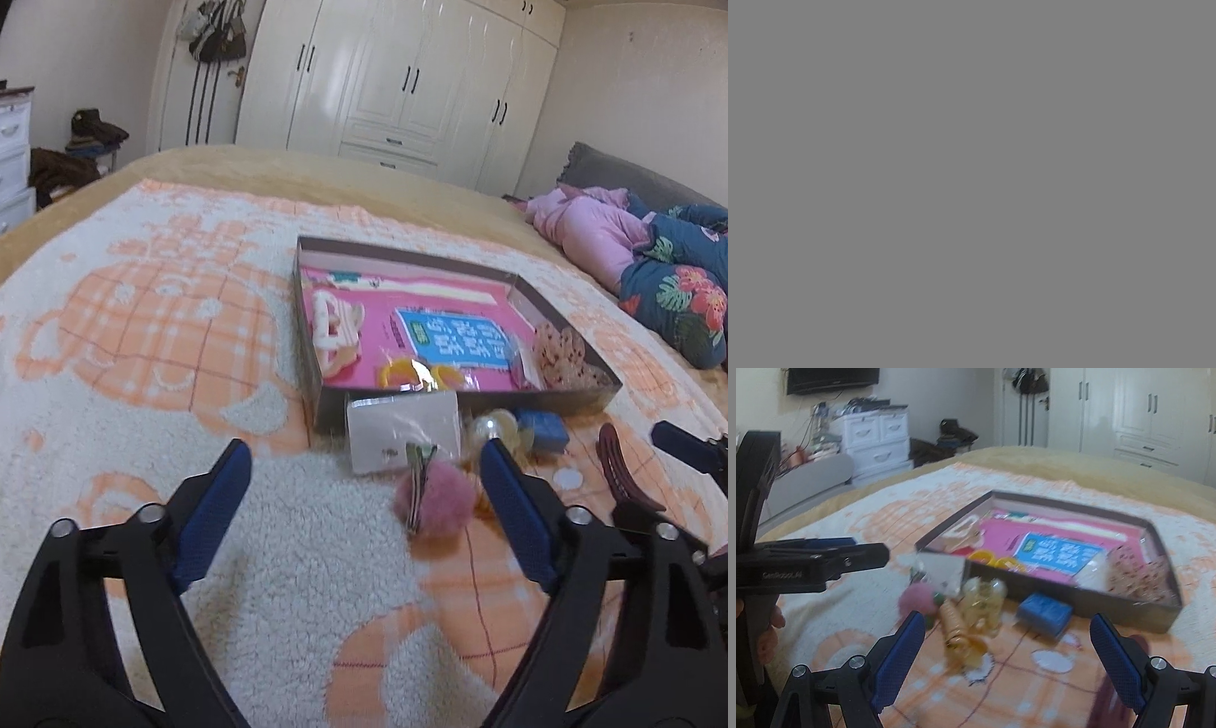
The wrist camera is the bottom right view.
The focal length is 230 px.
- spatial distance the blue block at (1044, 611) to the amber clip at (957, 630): 7cm
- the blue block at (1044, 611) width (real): 5cm
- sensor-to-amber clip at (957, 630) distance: 17cm
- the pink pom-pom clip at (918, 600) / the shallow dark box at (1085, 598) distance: 15cm
